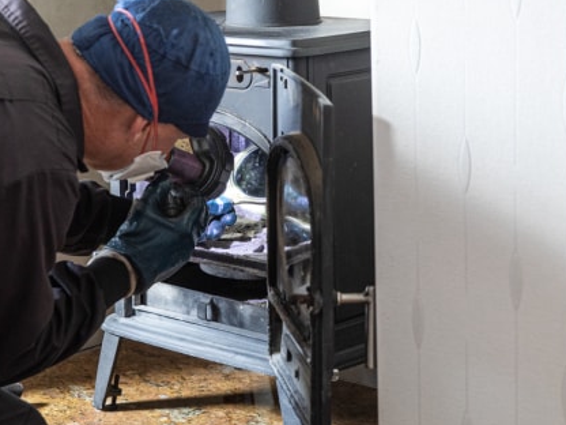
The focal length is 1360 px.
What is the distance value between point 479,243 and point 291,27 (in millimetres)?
706

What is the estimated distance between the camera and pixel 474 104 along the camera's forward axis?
6.81 feet

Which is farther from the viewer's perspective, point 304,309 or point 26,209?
point 304,309

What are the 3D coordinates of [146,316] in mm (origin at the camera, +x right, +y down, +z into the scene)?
(-291, 221, 2895)

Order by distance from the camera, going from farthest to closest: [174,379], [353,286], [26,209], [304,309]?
[174,379], [353,286], [304,309], [26,209]

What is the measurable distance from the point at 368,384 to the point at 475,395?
0.84 metres

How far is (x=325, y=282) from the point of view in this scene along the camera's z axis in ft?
6.65

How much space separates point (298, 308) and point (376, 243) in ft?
0.55

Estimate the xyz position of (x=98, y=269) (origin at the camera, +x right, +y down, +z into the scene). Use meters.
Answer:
(-0.30, 0.09, 2.24)

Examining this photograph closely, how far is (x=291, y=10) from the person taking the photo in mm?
2627

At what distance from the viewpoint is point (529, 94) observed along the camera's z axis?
6.57 feet

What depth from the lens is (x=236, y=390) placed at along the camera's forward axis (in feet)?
9.89

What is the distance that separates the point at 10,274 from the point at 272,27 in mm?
944

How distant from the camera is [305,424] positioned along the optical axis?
7.08 feet

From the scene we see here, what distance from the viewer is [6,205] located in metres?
1.82

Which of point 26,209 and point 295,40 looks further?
point 295,40

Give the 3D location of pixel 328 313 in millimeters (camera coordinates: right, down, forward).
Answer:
(68, 151, 2034)

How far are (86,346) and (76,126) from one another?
139cm

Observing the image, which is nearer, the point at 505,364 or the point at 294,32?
the point at 505,364

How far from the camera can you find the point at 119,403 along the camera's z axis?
9.68ft

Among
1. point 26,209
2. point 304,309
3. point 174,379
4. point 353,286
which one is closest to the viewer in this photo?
point 26,209

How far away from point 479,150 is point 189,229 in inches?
20.6

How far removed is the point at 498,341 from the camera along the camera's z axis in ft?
6.96
